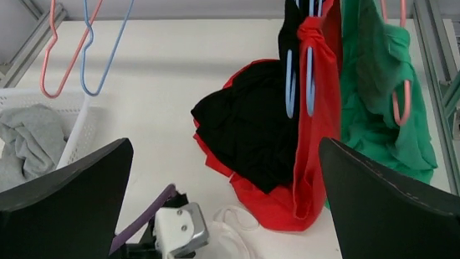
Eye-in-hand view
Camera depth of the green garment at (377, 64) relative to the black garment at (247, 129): closer.
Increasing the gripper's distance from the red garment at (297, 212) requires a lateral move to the left.
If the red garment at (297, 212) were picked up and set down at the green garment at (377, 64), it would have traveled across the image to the right.
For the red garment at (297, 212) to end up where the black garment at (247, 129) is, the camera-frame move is 2.5 in left, 4.3 in up and 4.7 in forward.
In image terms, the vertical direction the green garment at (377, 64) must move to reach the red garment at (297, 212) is down.
